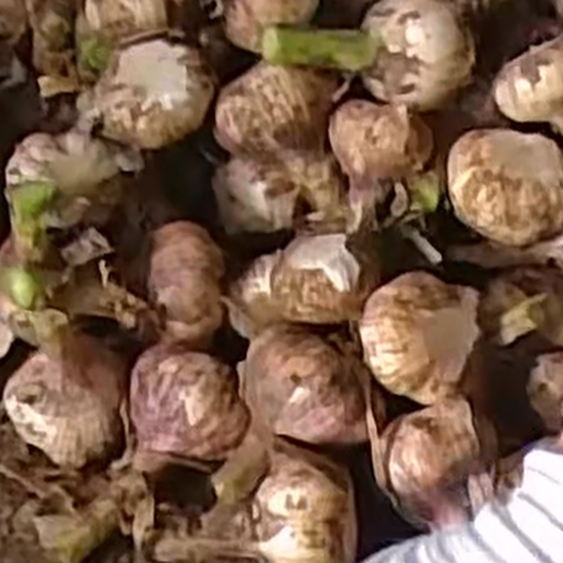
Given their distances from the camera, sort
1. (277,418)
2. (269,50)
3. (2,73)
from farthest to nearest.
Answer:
1. (2,73)
2. (269,50)
3. (277,418)

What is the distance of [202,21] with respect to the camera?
481 millimetres

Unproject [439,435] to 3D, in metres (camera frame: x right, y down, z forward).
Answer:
(0.062, 0.060, 0.414)

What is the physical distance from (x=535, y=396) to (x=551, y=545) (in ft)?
0.708

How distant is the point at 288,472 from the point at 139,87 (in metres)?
0.184

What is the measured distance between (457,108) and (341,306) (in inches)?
5.11

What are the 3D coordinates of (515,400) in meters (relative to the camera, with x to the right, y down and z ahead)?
(0.104, 0.053, 0.469)

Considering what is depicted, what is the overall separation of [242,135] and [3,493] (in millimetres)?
184

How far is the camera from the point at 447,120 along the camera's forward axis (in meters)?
0.496

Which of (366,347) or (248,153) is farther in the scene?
(248,153)

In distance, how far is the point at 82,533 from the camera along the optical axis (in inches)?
16.40

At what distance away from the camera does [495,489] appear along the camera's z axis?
41.9 centimetres

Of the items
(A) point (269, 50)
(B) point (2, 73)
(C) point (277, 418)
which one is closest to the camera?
(C) point (277, 418)

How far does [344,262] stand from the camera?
0.430 m

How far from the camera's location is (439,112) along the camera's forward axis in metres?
0.495

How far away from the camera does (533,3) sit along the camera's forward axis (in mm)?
540

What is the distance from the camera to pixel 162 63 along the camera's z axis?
47.4 centimetres

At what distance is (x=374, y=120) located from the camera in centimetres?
46.5

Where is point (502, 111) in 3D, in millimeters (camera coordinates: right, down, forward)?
(106, -81, 494)

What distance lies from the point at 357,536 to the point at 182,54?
223 millimetres

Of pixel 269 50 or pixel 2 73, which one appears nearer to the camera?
pixel 269 50

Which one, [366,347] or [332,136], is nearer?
[366,347]

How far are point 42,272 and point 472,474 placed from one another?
0.645ft
